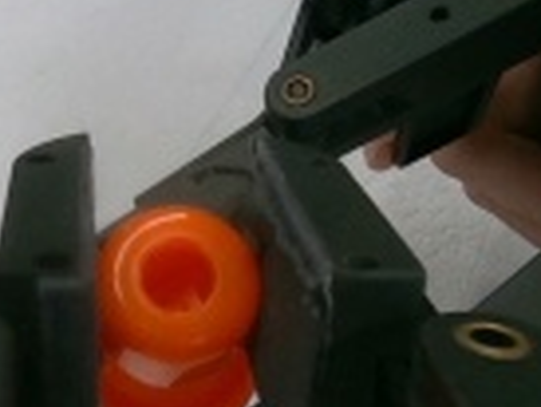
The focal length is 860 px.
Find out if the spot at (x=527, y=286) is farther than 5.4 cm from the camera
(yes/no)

Yes.

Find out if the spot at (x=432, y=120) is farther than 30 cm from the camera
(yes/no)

No.

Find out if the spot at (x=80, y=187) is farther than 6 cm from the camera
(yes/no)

Yes.

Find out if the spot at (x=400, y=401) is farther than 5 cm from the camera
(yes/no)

Yes.

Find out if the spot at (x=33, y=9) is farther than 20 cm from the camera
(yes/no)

Yes.

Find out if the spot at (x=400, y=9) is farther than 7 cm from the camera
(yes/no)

Yes.

